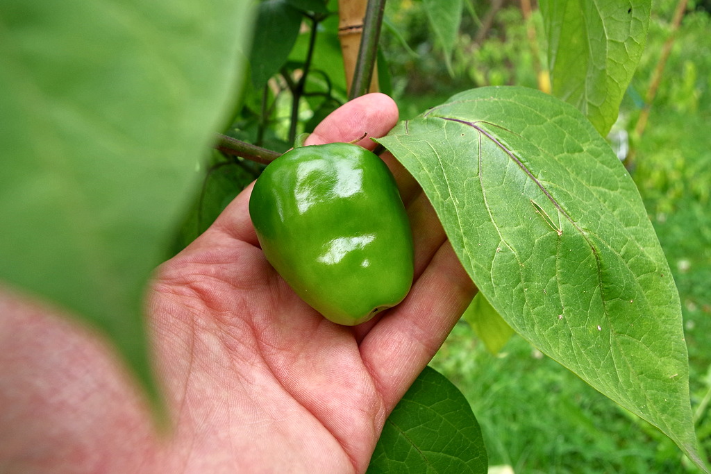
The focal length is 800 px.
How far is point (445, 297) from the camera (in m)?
0.29
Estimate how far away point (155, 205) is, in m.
0.14
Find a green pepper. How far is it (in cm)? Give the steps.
Pixel: (335, 230)
Opposite edges: (289, 151), (382, 309)
Size in pixels = √((382 − 289)² + (309 − 151)²) = 183 px
True size ≈ 6.0 cm
Distance = focal length × true size / size in pixels = 800 × 6.0 / 183 = 26.2 cm
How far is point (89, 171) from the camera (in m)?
0.15
